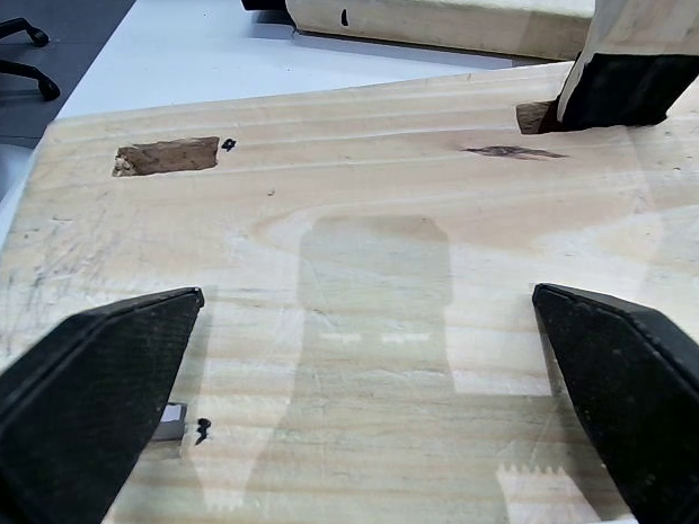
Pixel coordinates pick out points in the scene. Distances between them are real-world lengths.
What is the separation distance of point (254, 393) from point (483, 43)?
0.185 metres

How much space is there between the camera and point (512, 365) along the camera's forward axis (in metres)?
0.085

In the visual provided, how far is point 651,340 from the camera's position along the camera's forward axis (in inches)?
2.27

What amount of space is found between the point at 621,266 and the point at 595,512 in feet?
0.216

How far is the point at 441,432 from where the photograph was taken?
88mm

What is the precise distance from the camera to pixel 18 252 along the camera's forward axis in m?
0.124

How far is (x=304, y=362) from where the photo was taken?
10.1cm

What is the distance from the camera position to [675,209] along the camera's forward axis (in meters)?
0.108

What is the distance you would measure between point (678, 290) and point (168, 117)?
196 mm

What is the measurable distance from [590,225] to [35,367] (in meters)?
0.141

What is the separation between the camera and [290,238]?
0.110 meters

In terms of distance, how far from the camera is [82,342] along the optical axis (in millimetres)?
62

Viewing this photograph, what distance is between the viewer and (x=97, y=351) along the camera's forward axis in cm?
6.4

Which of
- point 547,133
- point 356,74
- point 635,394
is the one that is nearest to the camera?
point 635,394

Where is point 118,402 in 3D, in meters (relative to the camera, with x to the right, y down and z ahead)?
(-0.045, 0.028, 0.068)

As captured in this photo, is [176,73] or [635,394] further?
[176,73]

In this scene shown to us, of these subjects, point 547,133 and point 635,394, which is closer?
point 635,394

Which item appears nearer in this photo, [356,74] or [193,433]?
[193,433]

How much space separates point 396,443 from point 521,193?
0.291 feet

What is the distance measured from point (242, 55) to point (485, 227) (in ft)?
0.543

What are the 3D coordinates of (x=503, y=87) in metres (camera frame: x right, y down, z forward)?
(0.061, -0.069, 0.137)

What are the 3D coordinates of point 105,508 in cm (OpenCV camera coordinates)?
(-4.6, 4.7, 6.4)

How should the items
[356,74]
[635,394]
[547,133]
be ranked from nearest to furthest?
[635,394] → [547,133] → [356,74]
